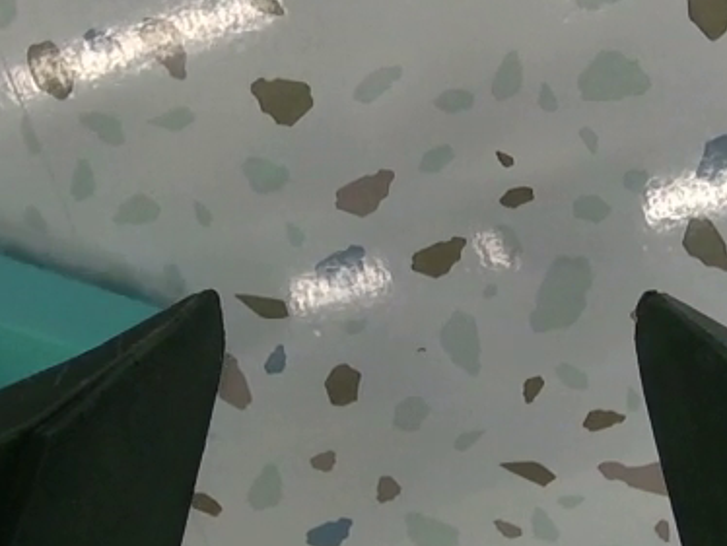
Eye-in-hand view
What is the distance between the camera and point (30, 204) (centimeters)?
Somewhere near 27 centimeters.
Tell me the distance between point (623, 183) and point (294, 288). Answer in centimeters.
approx 11 centimeters
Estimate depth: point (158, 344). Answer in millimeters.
Point (158, 344) sits about 120 millimeters away.
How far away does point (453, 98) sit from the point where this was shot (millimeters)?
It's roughly 225 millimeters from the lens.
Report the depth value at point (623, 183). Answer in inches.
Around 9 inches.
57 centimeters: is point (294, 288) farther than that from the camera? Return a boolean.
False
